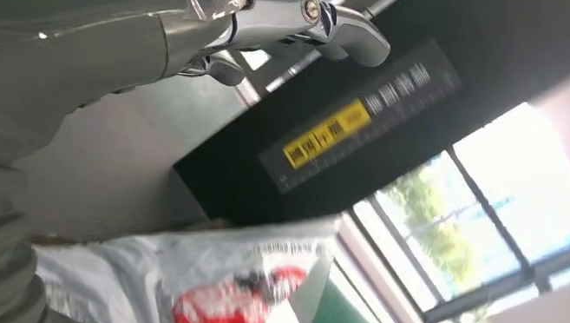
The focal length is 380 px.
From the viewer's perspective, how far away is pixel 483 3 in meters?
0.324

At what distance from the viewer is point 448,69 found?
0.344 meters

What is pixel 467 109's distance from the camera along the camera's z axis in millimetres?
349

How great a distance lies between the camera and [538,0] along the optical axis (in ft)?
1.029

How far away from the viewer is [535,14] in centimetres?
31.6

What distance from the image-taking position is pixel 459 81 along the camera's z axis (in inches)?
13.56

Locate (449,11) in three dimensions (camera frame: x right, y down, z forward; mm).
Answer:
(150, -136, 332)

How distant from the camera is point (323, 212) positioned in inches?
16.30

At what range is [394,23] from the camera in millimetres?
347

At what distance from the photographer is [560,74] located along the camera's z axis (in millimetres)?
322
